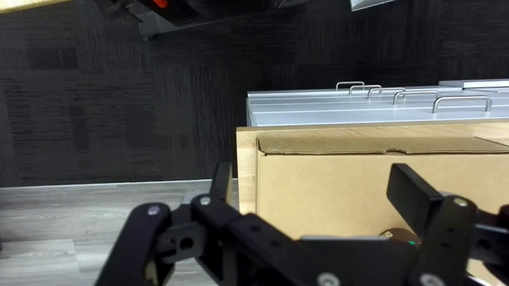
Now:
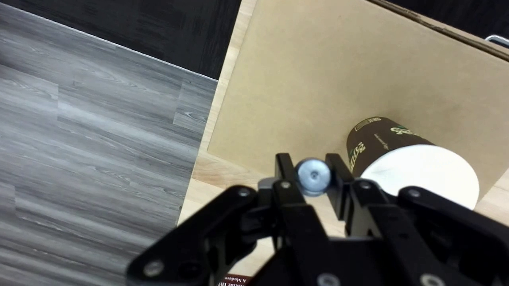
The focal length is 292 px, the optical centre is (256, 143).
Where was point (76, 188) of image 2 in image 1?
out of view
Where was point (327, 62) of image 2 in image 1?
[330, 206]
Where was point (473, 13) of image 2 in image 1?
[409, 44]
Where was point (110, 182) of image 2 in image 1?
out of view
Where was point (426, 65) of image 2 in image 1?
hidden
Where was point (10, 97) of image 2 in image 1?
[29, 268]
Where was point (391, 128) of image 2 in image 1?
hidden
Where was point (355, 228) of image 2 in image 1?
on the gripper
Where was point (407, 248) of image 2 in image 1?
on the gripper
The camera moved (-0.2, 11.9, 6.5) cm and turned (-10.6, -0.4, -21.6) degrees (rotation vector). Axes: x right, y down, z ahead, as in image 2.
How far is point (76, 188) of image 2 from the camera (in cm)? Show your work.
Same point in image 1: out of view, so can't triangulate
Depth by eye ≈ 155.3 cm
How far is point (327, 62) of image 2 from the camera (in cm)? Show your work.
Same point in image 1: (330, 206)
Lens distortion: small
Corrected for the turn = (330, 206) rotated by (10.6, 0.4, 21.6) degrees = (312, 175)
Shift in y = 175 - 62 = 113 px
Pixels from centre = 175 - 143 = 32 px
Depth = (focal length * move down - pixels from centre * move ahead) / shift = (292 * 11.9 - 32 * 6.5) / 113 = (3474.8 - 208) / 113 = 3266.8 / 113 = 28.9 cm
